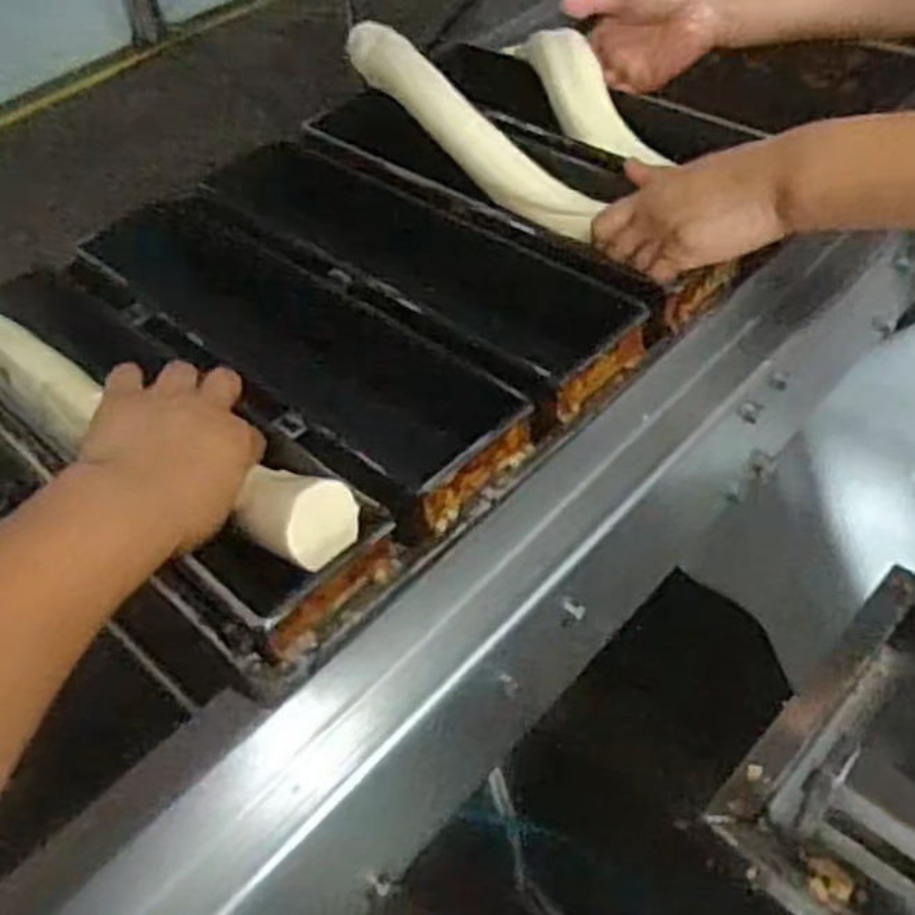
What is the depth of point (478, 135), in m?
0.732
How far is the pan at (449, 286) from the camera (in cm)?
67.5
